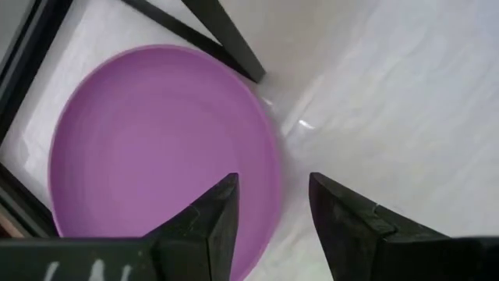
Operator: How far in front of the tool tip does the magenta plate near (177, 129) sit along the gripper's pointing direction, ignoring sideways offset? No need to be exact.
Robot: 9 centimeters
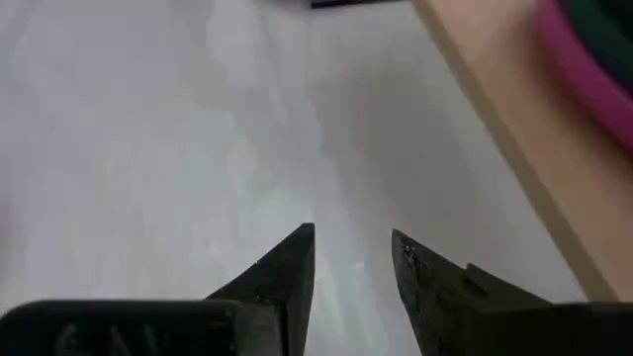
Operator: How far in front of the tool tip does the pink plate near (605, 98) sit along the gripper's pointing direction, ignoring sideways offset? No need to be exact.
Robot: 3 centimeters
